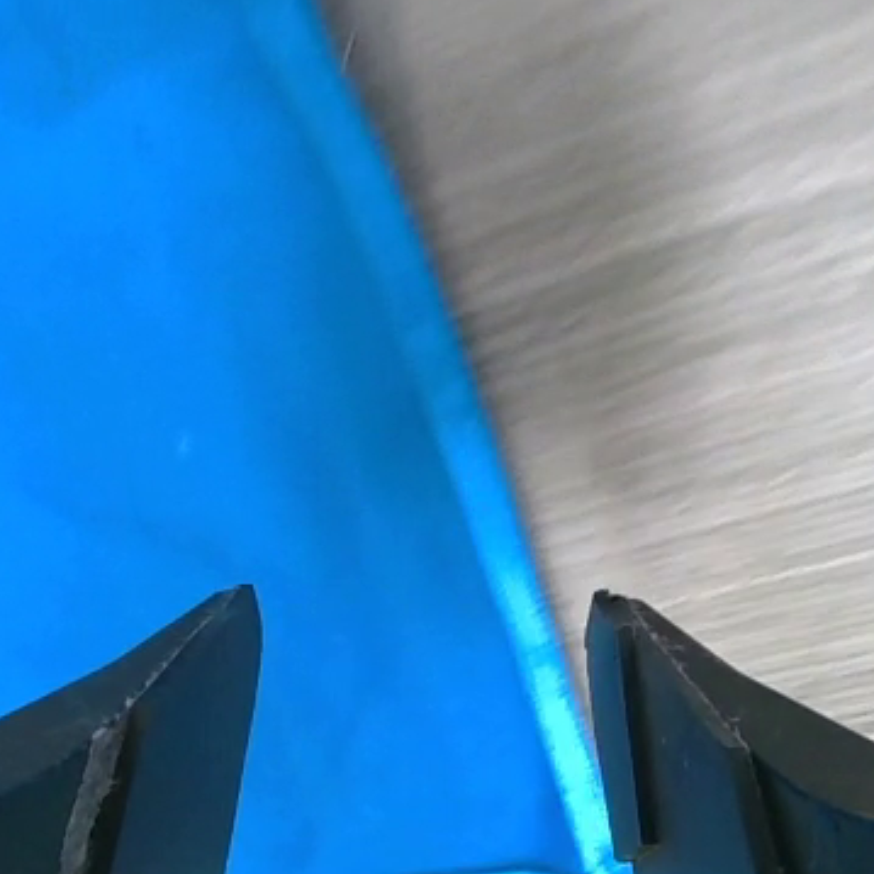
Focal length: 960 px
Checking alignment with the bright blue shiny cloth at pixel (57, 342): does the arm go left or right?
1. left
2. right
1. left
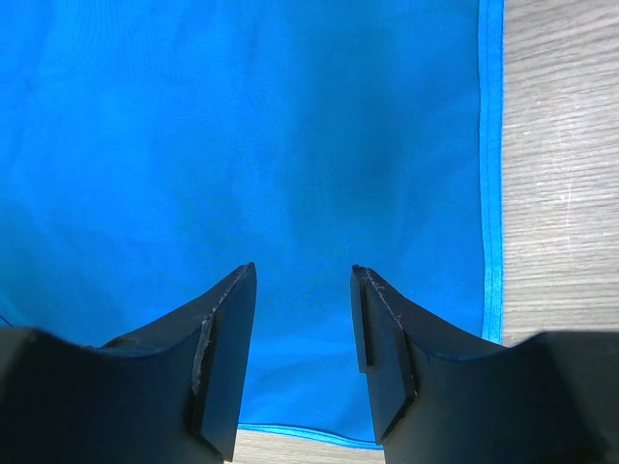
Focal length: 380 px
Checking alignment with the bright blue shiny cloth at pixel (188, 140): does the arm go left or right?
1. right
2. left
2. left
